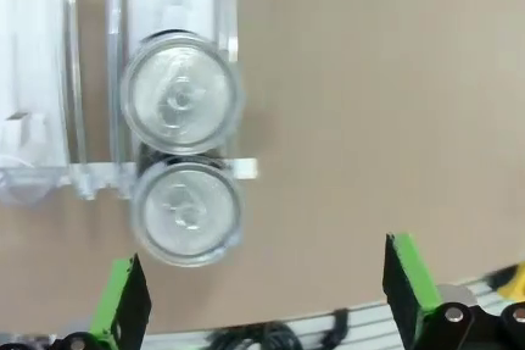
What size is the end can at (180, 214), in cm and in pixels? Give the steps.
Physical size ≈ 5.3 cm
Endpoints: (130, 214), (240, 214)
Apparent size = 240 - 130 = 110 px
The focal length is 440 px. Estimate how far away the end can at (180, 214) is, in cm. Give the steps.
Distance from the camera = focal length * physical size / apparent size = 440 * 5.3 / 110 = 21.2 cm
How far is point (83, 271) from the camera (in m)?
0.352
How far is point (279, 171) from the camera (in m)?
0.371
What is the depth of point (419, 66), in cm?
38.0
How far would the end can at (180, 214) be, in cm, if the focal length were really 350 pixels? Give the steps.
Distance from the camera = focal length * physical size / apparent size = 350 * 5.3 / 110 = 16.9 cm
